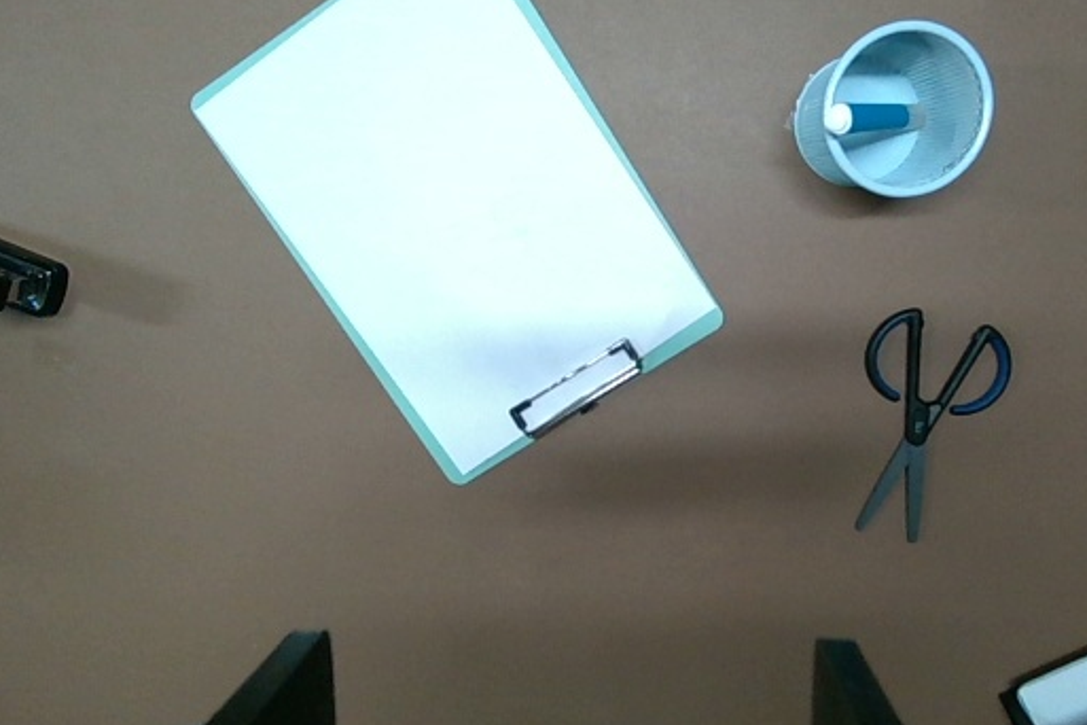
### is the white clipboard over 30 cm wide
No

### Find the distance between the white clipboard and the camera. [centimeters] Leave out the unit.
52.9

